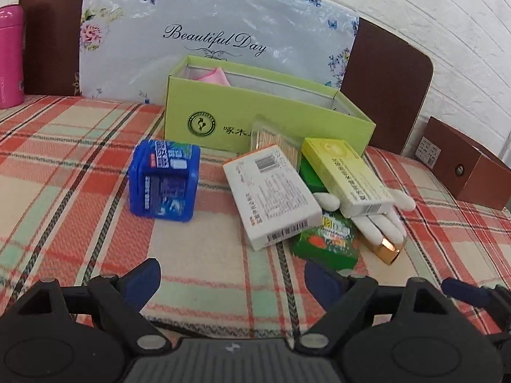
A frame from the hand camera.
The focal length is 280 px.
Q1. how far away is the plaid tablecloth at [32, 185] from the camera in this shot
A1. Roughly 23.1cm.

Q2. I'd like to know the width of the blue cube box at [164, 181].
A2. Somewhere near 5.8cm.

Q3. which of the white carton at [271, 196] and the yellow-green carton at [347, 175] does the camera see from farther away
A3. The yellow-green carton, by depth.

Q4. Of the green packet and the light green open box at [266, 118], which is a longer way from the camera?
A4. The light green open box.

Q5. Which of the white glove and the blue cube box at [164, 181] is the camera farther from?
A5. The farther one is the white glove.

